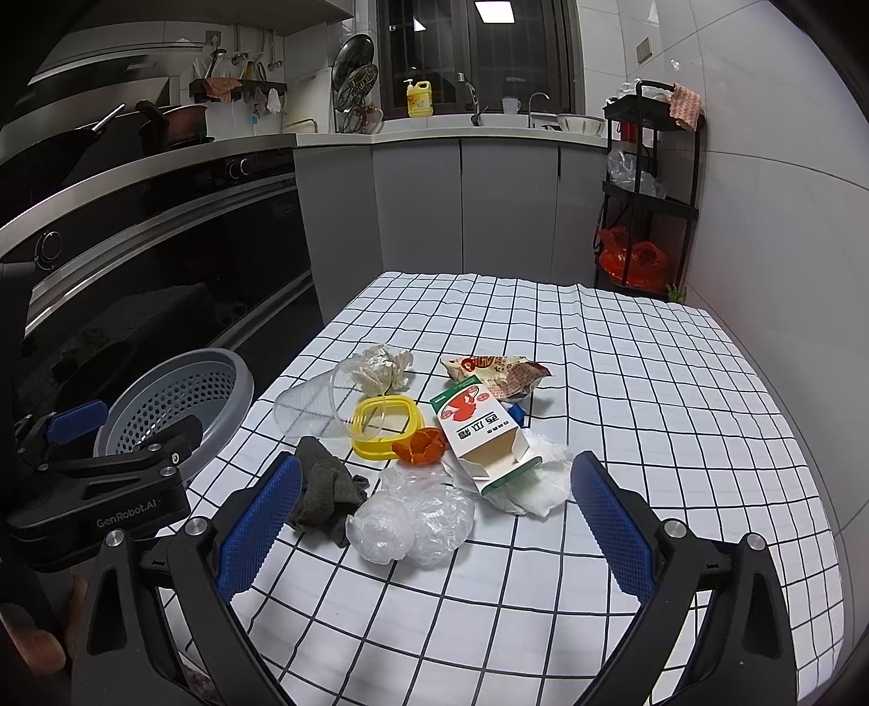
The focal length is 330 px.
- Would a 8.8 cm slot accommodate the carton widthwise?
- Yes
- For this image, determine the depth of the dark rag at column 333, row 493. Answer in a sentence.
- The distance from the camera to the dark rag at column 333, row 493 is 21.4 cm.
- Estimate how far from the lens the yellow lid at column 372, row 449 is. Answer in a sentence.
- The yellow lid at column 372, row 449 is at a depth of 28.7 cm.
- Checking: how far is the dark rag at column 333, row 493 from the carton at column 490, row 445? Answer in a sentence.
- In the real scene, the dark rag at column 333, row 493 and the carton at column 490, row 445 are separated by 11.6 cm, point to point.
